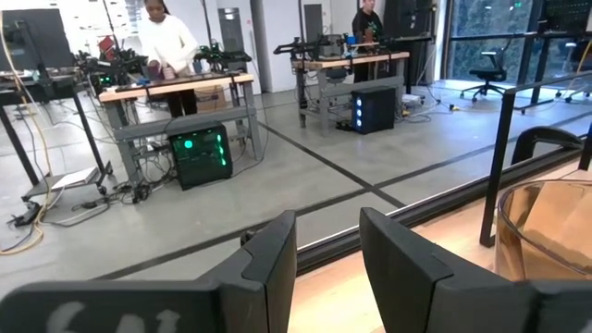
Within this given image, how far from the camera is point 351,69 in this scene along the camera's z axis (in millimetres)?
3562

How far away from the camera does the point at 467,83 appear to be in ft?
16.111

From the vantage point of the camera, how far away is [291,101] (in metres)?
5.378

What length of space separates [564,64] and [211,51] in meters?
4.250

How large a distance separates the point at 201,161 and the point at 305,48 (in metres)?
1.862

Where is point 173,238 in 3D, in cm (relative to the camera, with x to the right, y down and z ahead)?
(-77.0, 41.9, 182.9)

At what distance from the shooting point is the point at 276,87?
5893mm

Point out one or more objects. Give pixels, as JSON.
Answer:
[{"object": "person", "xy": [167, 42]}]

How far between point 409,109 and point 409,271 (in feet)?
15.092

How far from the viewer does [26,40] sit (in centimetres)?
208.2

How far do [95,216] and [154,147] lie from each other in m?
0.694

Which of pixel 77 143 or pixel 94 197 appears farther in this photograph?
pixel 77 143

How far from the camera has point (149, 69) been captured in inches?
102.74

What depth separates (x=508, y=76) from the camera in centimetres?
441.9

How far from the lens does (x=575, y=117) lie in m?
3.341

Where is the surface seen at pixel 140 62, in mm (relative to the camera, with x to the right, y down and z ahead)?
(-1385, -935, 2591)

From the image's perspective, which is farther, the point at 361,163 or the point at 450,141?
the point at 450,141

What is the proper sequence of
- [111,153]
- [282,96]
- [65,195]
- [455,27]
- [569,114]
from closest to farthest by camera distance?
1. [65,195]
2. [111,153]
3. [569,114]
4. [455,27]
5. [282,96]
